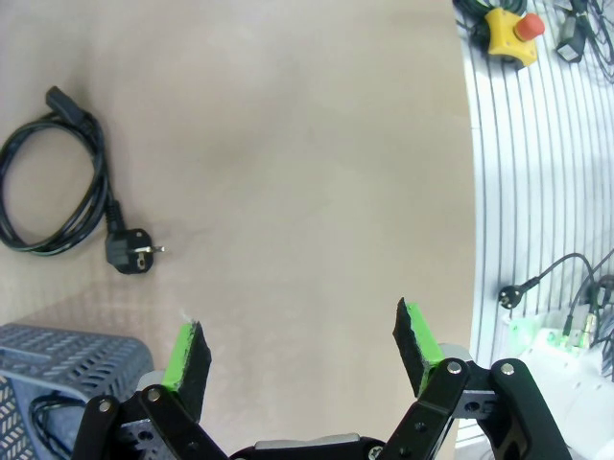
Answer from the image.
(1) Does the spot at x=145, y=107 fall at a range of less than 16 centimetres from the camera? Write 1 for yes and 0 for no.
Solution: 0
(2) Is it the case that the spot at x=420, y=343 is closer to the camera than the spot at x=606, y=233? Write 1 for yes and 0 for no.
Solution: 1
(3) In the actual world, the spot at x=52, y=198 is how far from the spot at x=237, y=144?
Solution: 19.2 centimetres
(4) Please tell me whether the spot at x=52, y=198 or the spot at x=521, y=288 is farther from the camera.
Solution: The spot at x=521, y=288
